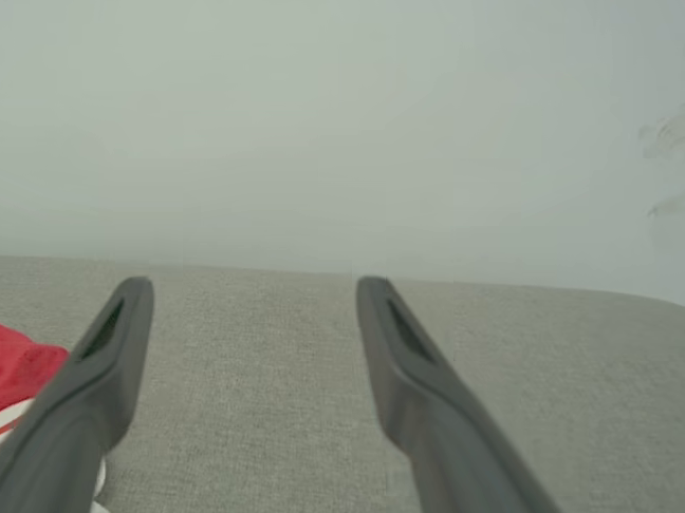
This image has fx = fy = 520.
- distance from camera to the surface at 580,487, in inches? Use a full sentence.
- The surface at 580,487 appears at a camera distance of 11.6 inches.
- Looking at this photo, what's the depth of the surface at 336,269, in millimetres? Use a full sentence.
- The camera sees the surface at 336,269 at a depth of 673 millimetres.
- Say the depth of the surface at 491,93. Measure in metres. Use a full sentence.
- From the viewpoint of this photo, the surface at 491,93 is 0.592 metres away.
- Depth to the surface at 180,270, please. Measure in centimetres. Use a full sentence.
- The surface at 180,270 is at a depth of 47.4 centimetres.
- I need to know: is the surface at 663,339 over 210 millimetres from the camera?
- Yes.
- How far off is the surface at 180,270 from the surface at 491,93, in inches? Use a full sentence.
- The 3D distance between the surface at 491,93 and the surface at 180,270 comes to 15.0 inches.
